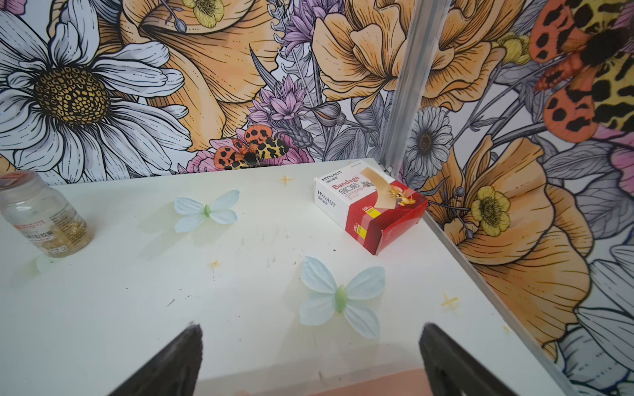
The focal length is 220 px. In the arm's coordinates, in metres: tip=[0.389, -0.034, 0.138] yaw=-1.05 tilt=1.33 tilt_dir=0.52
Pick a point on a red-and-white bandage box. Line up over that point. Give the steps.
Red-and-white bandage box: at (370, 204)
Going straight down, the gripper lands: below the image
Error right in the image ≈ 0.080 m
Error up in the image ≈ 0.193 m
Image right, in the arm's axes = (cos(yaw), sin(yaw)) = (cos(-1.05), sin(-1.05)) = (0.498, -0.867)
Image up, in the arm's axes = (-sin(yaw), cos(yaw)) = (0.867, 0.498)
Move = error right * image right + error up * image up = 0.080 * (0.498, -0.867) + 0.193 * (0.867, 0.498) = (0.207, 0.027) m
Goal = tip + move = (0.389, -0.034) + (0.207, 0.027) = (0.596, -0.007) m
Distance to move = sqrt(0.207^2 + 0.027^2) = 0.209 m
Lined up before the move (within 0.02 m)? 0.209 >= 0.02, so no
